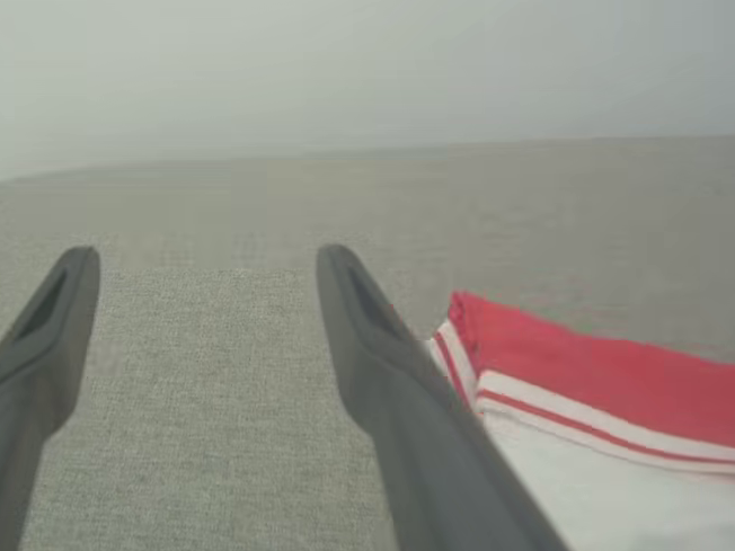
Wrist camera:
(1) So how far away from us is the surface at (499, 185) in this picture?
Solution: 41.3 centimeters
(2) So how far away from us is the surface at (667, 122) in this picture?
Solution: 67.3 centimeters
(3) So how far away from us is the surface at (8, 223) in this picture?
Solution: 38.3 centimeters
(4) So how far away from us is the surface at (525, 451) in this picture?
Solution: 24.1 centimeters
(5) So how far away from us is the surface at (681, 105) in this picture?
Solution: 66.3 centimeters
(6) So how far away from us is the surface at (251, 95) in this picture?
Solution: 61.6 centimeters
